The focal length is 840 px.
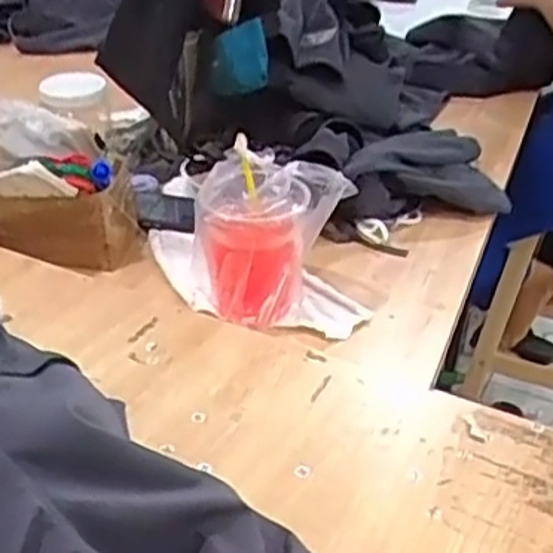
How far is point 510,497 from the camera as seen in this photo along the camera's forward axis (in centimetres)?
64.1

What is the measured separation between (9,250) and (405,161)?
499 millimetres

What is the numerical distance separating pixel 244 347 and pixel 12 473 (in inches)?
15.54

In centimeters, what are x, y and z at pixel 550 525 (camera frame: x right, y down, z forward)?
(20.3, 18.4, 62.0)

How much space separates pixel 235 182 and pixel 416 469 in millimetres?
343

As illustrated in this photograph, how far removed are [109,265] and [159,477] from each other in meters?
0.526

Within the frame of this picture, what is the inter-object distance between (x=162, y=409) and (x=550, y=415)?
4.631 feet

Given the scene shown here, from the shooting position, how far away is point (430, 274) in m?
1.005

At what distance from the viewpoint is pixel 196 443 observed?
688 mm

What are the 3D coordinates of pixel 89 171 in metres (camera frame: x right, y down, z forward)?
(-0.206, -0.115, 0.932)

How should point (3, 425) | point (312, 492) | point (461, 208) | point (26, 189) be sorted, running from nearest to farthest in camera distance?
1. point (3, 425)
2. point (312, 492)
3. point (26, 189)
4. point (461, 208)

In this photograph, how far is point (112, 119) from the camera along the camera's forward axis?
1243 mm

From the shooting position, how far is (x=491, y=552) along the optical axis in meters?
0.596

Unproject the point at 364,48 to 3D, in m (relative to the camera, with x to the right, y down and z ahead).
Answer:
(0.126, -0.325, 1.244)

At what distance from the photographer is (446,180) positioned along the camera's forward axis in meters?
1.092

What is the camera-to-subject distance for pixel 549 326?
1.909 meters

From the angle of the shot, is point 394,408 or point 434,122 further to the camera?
point 434,122

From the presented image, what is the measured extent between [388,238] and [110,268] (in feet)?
1.112

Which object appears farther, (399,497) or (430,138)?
(430,138)

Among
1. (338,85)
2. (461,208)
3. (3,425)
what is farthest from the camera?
(338,85)

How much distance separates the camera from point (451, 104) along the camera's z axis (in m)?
1.341

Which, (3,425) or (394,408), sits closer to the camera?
(3,425)

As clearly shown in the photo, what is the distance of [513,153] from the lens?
4.558ft
